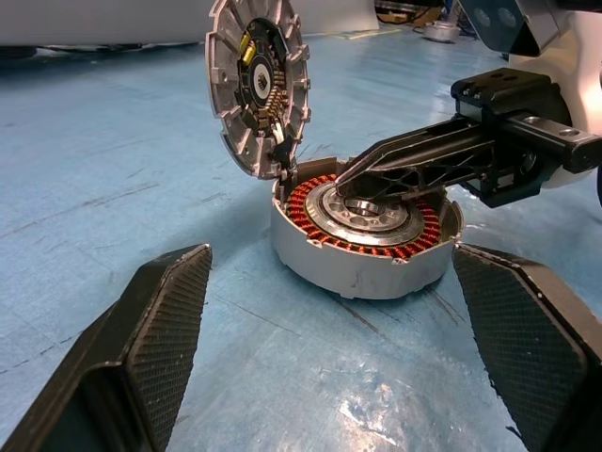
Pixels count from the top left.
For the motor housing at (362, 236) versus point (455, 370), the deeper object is the motor housing at (362, 236).
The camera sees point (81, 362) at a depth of 2.3 in.
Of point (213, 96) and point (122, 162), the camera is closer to point (213, 96).
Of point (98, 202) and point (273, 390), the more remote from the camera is point (98, 202).
